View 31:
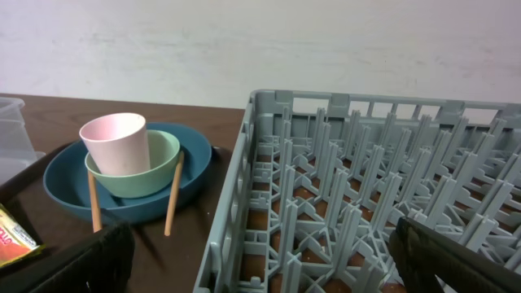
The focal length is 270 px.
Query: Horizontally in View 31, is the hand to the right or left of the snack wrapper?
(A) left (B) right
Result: B
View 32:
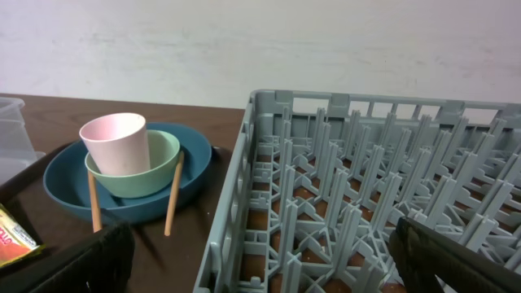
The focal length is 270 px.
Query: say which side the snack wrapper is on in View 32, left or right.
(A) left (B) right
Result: A
